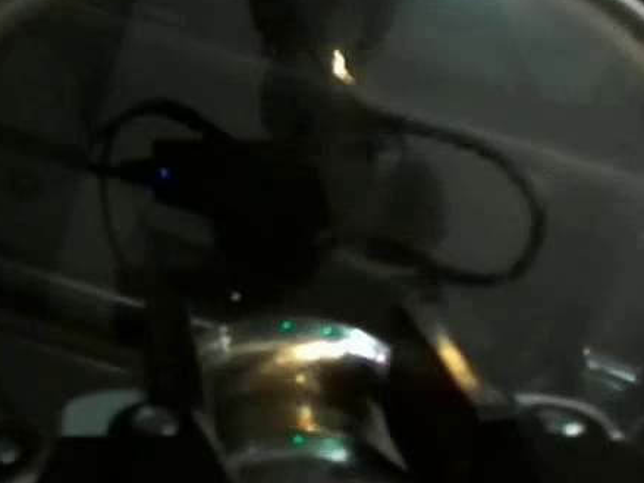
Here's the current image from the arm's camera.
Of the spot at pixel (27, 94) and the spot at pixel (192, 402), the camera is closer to the spot at pixel (192, 402).
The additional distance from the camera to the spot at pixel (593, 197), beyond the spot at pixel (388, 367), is 4.7 cm.
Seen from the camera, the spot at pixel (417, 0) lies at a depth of 19.3 cm.
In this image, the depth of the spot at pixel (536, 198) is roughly 21.1 cm.
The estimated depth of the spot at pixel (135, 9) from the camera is 18.8 cm.
